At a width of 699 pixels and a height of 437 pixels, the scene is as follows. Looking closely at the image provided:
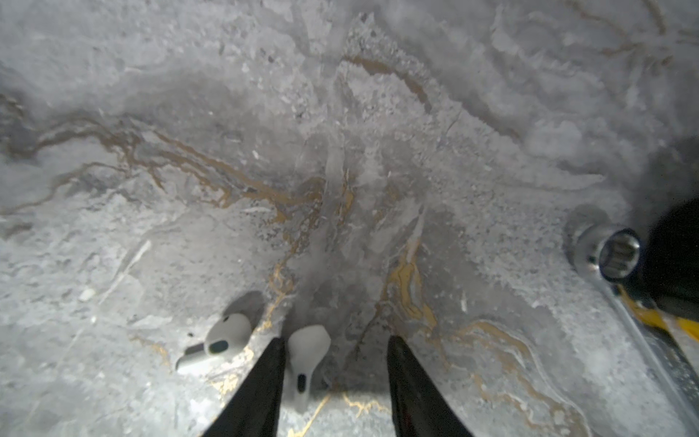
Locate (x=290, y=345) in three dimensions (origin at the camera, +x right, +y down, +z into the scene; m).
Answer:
(-0.018, 0.049, 0.096)

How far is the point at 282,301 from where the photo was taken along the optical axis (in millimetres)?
98

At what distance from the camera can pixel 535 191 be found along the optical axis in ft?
0.333

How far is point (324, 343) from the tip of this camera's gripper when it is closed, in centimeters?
0.5

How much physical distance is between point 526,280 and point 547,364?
36mm

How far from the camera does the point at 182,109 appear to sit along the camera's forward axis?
3.66 inches

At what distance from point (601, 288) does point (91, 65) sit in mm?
217

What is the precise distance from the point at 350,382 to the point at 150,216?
0.101 meters

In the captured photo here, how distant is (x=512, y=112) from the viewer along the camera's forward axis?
9.9 cm

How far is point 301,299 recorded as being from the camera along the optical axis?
0.098m

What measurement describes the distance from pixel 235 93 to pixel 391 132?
62 millimetres

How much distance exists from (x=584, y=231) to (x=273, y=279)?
5.02 inches

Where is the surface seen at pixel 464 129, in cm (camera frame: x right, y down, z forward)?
(5.2, -3.1, 9.9)

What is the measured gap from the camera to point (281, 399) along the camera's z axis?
9.5 cm

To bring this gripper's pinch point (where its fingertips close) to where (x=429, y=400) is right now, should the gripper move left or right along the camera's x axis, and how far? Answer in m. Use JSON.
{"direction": "right", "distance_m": 0.025}

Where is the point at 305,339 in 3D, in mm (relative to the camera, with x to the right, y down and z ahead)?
(-12, 46, 95)

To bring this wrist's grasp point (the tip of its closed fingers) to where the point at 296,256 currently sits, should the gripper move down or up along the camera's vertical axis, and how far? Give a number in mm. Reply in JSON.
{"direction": "up", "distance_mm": 34}

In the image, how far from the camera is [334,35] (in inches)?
3.73

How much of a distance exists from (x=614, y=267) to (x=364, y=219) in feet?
0.329

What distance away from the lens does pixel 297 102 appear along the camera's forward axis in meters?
0.095

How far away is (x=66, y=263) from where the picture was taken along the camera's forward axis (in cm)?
9.3

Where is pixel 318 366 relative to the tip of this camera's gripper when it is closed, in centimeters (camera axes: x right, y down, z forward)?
(-0.7, 0.9, 0.6)
